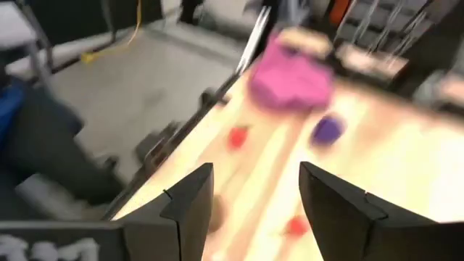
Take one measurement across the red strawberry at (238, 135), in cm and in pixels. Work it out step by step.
True size ≈ 3.9 cm
Endpoints: (238, 127), (238, 148)
Apparent size = 148 − 127 = 21 px
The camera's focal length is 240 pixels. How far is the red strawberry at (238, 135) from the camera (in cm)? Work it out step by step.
Distance = focal length × true size ÷ apparent size = 240 × 3.9 ÷ 21 = 44.6 cm
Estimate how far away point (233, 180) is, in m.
0.382
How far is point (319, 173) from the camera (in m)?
0.090
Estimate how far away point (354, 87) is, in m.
0.582
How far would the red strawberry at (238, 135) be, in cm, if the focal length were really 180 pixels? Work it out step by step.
Distance = focal length × true size ÷ apparent size = 180 × 3.9 ÷ 21 = 33.4 cm
